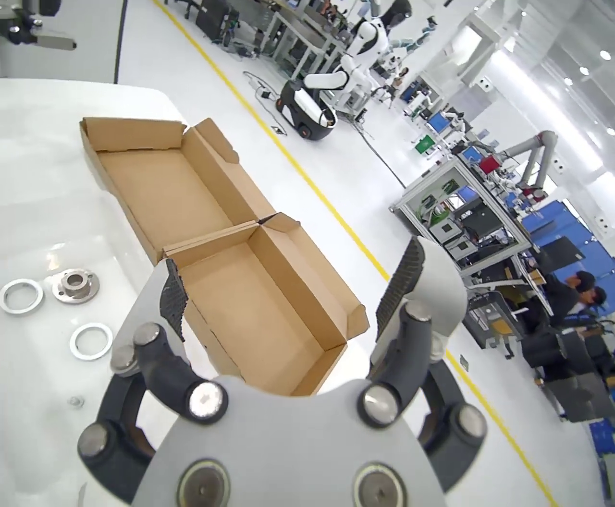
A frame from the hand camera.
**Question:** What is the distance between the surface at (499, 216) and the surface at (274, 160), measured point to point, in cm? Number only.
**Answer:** 251

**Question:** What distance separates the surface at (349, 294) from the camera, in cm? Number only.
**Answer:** 69

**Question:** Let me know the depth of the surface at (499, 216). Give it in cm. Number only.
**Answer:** 240

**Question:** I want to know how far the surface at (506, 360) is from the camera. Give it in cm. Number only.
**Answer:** 251

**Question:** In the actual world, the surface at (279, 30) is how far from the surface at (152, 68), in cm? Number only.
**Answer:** 262

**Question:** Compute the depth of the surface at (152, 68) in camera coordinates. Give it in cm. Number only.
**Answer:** 186

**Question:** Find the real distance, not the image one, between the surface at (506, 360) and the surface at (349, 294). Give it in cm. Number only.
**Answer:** 319

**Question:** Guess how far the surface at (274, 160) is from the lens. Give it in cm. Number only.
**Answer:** 208

